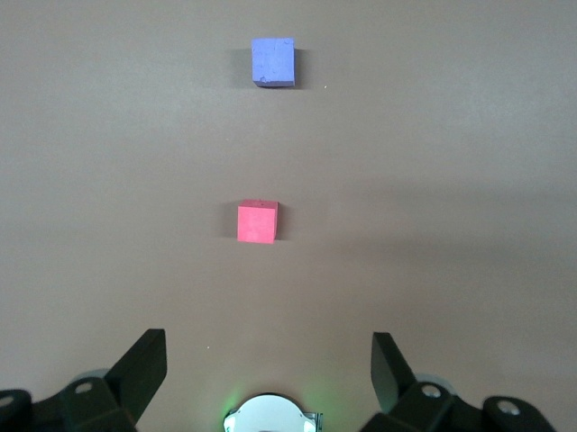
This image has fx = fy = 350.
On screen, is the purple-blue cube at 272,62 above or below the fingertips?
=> In the picture, the purple-blue cube at 272,62 is above the fingertips.
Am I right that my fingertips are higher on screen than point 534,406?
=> Yes.
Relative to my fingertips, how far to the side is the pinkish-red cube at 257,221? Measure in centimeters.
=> 5 cm to the left, approximately.
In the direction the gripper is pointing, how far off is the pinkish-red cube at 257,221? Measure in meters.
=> The pinkish-red cube at 257,221: 0.40 m.
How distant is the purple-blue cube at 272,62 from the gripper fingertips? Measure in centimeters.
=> About 45 cm.
